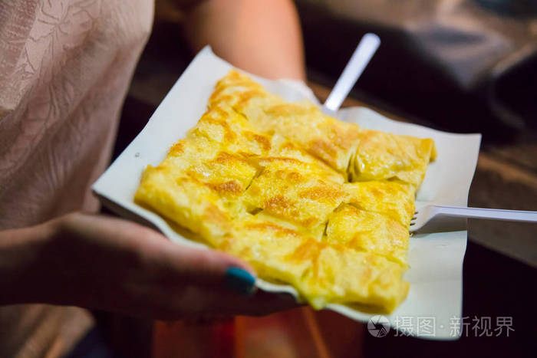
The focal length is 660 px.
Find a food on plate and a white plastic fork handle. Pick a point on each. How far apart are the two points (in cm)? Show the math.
Food on plate: at (295, 195), depth: about 41.6 cm
White plastic fork handle: at (352, 70), depth: about 54.3 cm
Gap across the image: about 11.2 cm
Depth gap = 54.3 - 41.6 = 12.7 cm
Straight-line distance = sqrt(gap across the image^2 + depth gap^2) = sqrt(11.2^2 + 12.7^2) = 16.9 cm
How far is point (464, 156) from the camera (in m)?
0.467
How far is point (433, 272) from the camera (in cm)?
39.0
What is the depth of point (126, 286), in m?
0.393
